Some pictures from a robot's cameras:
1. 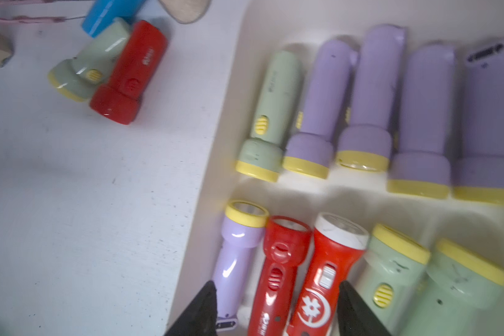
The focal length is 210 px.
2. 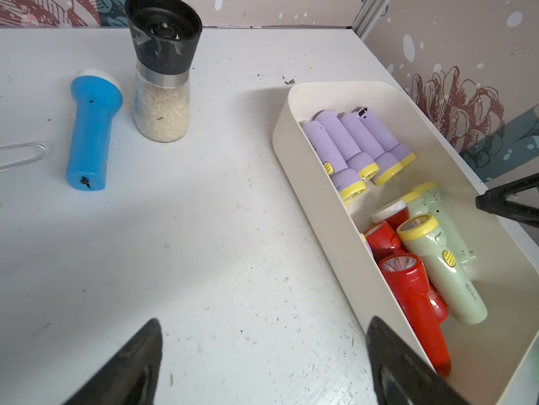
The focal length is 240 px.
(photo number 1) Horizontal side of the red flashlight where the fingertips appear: right
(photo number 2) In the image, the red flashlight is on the right.
